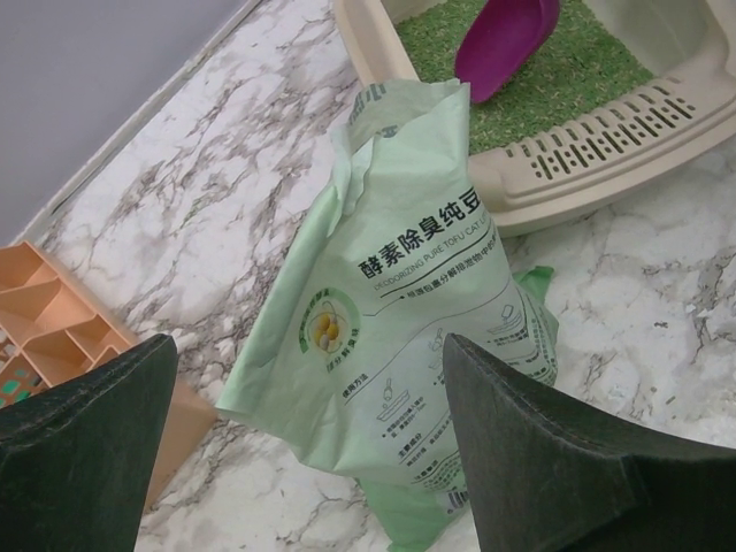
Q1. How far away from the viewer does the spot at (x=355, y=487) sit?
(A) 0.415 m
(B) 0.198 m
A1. A

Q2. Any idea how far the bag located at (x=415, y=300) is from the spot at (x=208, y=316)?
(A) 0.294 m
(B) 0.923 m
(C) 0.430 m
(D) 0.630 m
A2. A

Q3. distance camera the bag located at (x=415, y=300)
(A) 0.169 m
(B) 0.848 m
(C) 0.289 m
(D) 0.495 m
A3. C

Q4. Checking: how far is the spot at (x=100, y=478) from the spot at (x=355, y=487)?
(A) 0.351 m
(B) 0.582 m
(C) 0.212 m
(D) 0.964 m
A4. A

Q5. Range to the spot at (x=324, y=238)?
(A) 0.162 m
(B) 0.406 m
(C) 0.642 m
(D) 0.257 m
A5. D

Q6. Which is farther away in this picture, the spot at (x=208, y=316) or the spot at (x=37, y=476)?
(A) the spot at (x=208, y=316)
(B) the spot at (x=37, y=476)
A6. A

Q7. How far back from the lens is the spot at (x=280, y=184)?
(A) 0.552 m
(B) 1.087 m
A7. A

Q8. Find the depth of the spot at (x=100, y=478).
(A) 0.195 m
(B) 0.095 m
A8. B

